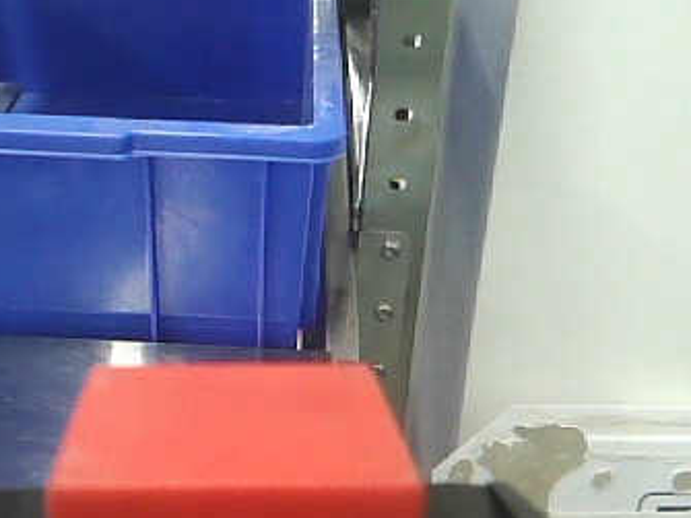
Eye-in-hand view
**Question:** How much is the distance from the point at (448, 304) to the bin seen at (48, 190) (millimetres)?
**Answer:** 426 mm

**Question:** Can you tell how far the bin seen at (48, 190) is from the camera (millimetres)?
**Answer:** 545 mm

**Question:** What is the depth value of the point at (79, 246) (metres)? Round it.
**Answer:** 0.56 m

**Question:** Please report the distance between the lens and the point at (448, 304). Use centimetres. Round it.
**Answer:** 88 cm

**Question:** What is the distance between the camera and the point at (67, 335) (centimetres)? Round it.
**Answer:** 59 cm

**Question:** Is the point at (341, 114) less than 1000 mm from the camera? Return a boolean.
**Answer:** True

